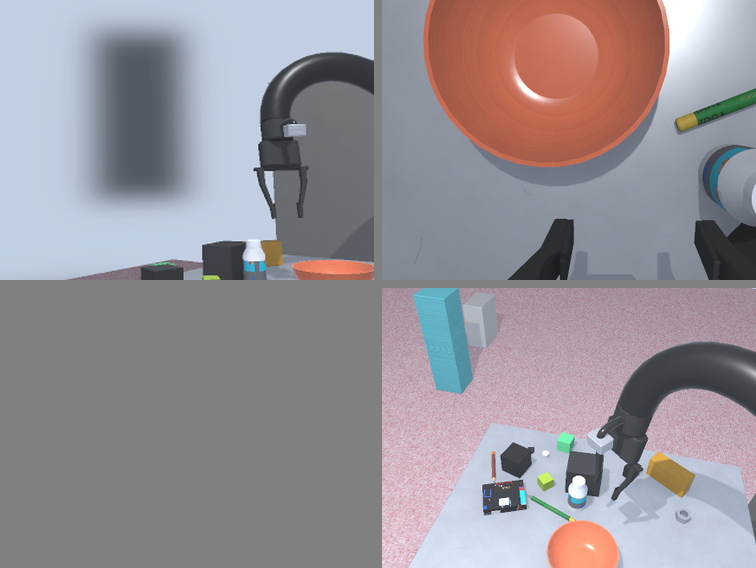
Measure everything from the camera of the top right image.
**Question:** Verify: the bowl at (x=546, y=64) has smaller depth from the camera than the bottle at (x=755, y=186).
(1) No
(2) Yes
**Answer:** 1

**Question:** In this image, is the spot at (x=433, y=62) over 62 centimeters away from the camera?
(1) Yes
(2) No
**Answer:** 2

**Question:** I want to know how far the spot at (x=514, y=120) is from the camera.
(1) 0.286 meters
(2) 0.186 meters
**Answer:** 1

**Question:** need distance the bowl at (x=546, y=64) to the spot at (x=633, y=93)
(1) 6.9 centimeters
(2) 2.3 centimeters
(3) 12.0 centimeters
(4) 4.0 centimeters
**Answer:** 1

